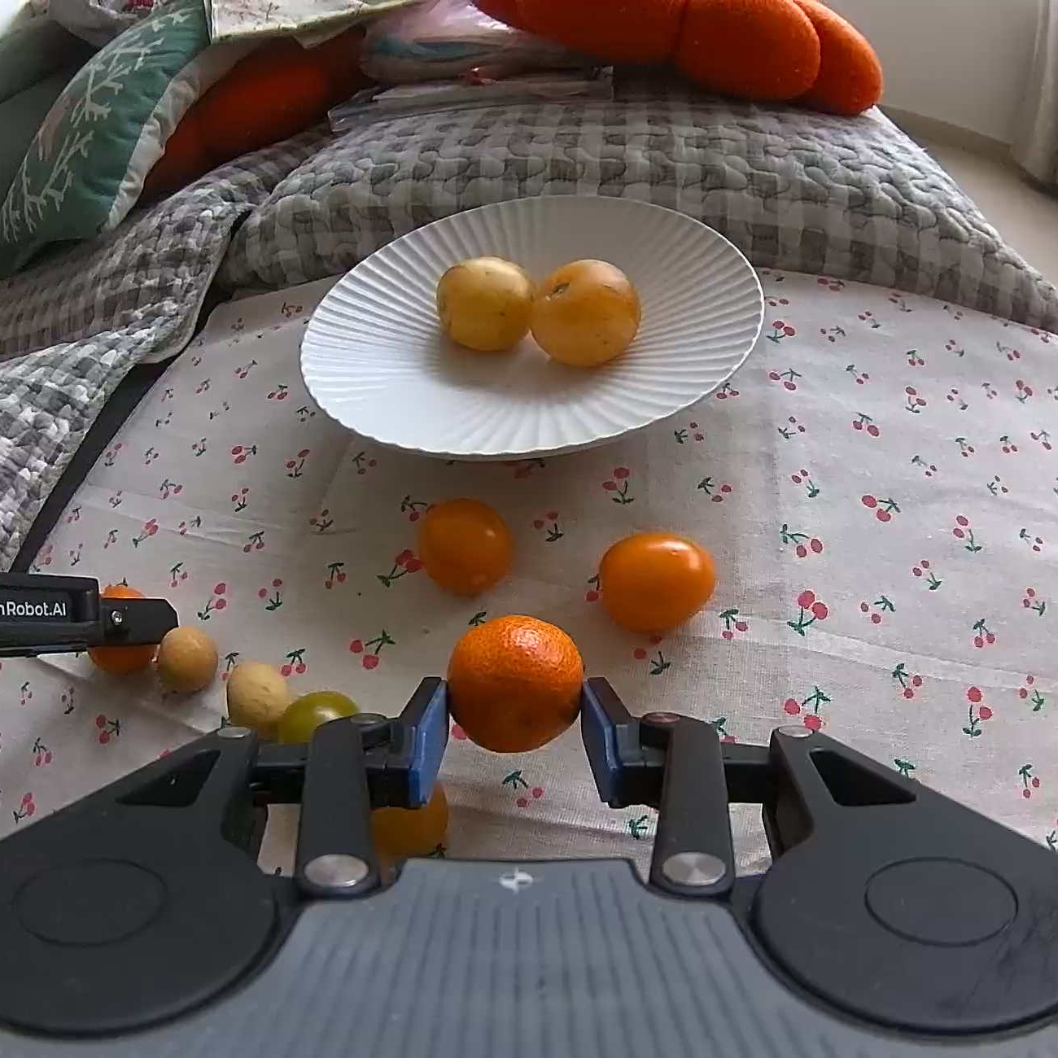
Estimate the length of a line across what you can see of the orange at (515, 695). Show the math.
Actual size ≈ 3.2 cm
Edge pixels: (515, 615), (515, 751)
Size in pixels = 751 - 615 = 136 px
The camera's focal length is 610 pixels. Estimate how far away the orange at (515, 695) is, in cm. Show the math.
Distance = focal length · actual size / size in pixels = 610 · 3.2 / 136 = 14.4 cm
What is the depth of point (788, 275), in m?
0.297
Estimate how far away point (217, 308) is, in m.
0.388
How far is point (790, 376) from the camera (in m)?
0.255
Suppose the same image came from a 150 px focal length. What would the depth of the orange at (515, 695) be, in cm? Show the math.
Distance = focal length · actual size / size in pixels = 150 · 3.2 / 136 = 3.5 cm
